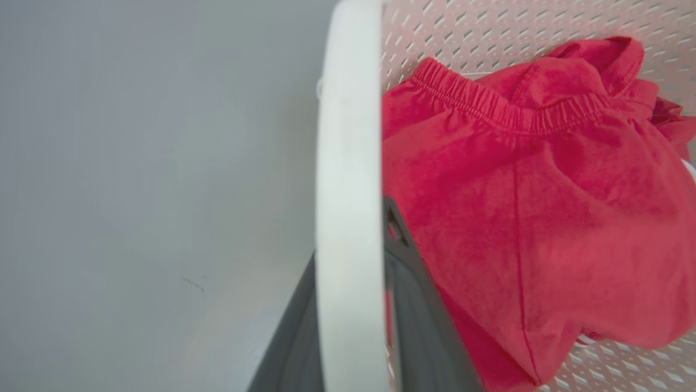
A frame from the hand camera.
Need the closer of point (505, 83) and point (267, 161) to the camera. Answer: Should be point (505, 83).
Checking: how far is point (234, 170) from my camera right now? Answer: The depth is 0.194 metres.
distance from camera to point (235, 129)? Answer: It's about 0.195 metres away.
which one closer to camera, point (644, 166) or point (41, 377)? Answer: Point (644, 166) is nearer the lens.
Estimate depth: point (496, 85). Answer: The depth is 0.153 metres.
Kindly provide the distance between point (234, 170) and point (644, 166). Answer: About 0.224 metres, straight-line.
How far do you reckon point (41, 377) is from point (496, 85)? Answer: My estimate is 0.355 metres.
